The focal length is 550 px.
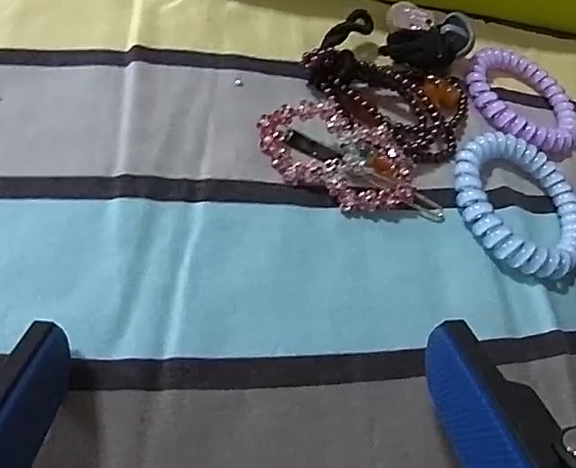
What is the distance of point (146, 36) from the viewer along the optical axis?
0.174m

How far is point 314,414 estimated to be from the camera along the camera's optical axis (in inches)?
4.98

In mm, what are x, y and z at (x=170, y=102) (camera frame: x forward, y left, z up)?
(164, 36, 41)

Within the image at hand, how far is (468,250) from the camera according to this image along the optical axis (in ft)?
0.532

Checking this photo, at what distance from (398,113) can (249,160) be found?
6.0 centimetres

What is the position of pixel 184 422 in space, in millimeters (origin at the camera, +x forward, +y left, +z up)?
(118, 23, -43)

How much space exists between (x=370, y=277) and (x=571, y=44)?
0.188 metres

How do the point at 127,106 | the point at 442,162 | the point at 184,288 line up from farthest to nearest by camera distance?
the point at 442,162, the point at 127,106, the point at 184,288

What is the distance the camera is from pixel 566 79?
22.5 cm

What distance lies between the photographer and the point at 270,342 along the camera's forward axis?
0.133m

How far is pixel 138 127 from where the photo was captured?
15.6 cm

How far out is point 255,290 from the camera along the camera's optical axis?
14.0 cm

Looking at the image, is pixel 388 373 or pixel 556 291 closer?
pixel 388 373

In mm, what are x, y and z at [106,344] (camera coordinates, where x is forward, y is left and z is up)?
(123, 42, -27)

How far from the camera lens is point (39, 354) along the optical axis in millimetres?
97

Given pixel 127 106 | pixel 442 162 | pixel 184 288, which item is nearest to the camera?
pixel 184 288

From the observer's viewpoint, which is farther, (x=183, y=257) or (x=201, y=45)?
(x=201, y=45)

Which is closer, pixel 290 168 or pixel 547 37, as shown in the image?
pixel 290 168

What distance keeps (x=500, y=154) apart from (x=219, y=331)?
11.4cm

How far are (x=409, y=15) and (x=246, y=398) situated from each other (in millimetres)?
151

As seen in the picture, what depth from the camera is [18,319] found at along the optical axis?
0.120m

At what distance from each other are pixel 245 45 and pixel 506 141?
9.8 centimetres

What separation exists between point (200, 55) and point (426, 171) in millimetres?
85
